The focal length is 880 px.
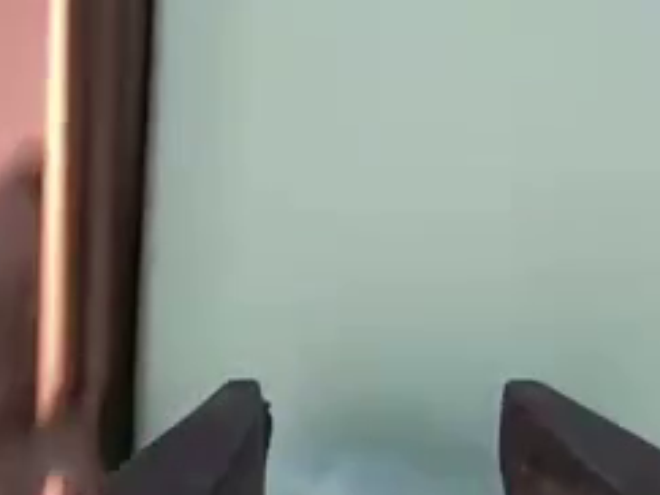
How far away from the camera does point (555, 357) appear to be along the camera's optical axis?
216 mm

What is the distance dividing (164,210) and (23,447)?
9.3cm

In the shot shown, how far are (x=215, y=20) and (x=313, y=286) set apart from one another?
3.43 inches

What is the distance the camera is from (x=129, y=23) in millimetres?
277

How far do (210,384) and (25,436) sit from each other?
2.71 inches

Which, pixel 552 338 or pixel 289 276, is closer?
pixel 552 338

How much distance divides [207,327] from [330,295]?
4.5 cm

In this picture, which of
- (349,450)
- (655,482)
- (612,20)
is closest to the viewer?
(655,482)

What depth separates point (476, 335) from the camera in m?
0.227

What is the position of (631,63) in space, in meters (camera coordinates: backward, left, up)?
(-0.206, -0.069, 0.042)

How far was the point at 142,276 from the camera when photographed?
0.937 ft

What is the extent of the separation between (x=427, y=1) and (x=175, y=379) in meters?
0.138

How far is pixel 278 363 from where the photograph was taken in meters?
0.258

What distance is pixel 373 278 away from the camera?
0.242m

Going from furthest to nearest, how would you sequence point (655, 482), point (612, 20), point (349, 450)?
point (349, 450)
point (612, 20)
point (655, 482)

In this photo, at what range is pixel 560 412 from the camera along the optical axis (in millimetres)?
95

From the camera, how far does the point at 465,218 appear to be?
22.8 centimetres

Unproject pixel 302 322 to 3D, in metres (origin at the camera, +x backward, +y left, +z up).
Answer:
(-0.253, 0.008, -0.022)

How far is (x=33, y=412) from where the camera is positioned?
29.0cm

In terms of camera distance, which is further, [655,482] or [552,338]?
[552,338]

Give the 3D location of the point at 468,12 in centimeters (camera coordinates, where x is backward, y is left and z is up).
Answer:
(-22.7, -3.5, 6.0)

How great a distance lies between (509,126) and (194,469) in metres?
0.161

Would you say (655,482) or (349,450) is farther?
(349,450)
